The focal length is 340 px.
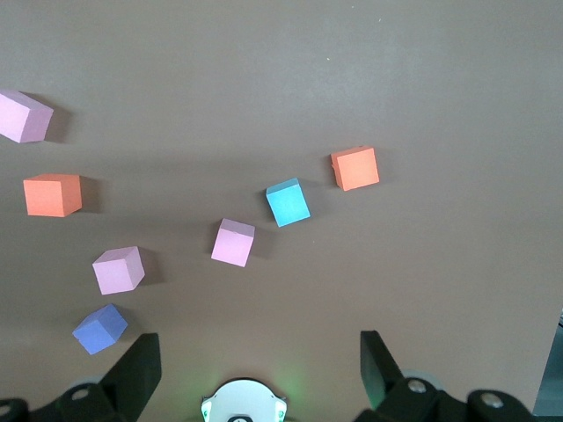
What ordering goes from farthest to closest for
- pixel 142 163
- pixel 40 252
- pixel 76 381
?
pixel 76 381, pixel 40 252, pixel 142 163

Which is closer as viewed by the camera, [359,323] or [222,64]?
[222,64]

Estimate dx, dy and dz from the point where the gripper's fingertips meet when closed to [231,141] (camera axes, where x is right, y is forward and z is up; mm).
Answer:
(-81, 438, 186)

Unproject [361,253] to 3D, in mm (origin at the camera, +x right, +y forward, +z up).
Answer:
(152, 669, -81)

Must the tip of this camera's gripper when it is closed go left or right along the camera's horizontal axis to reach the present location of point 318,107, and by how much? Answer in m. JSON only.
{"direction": "right", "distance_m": 0.072}

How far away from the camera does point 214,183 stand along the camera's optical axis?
24.48 inches

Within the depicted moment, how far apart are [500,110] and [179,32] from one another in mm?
568

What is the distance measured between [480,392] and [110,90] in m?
0.64

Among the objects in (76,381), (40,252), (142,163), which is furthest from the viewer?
(76,381)

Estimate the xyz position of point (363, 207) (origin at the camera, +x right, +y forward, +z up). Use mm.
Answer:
(151, 642, 10)

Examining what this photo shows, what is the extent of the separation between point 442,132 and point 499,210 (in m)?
0.20

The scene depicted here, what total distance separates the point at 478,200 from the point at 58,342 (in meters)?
0.89

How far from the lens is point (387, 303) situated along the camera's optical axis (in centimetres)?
70.2

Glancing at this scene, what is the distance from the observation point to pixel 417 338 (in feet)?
2.39

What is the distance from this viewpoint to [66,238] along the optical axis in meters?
0.64

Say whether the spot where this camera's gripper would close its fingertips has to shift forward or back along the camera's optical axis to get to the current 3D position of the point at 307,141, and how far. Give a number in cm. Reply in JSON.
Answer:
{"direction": "forward", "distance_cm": 44.1}

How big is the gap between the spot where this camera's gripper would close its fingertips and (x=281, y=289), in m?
0.53

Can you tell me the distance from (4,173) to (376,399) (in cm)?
73.4

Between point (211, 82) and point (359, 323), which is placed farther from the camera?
point (359, 323)

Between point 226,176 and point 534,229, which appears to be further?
point 534,229

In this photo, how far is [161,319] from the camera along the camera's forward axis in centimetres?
69.7

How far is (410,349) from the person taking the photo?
2.416ft

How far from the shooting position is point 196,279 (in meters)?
0.67

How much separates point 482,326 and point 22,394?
1.01 m

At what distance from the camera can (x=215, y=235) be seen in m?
0.65

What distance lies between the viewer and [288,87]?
0.58m

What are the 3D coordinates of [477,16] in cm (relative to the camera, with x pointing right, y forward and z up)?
(31.9, 55.6, 32.4)
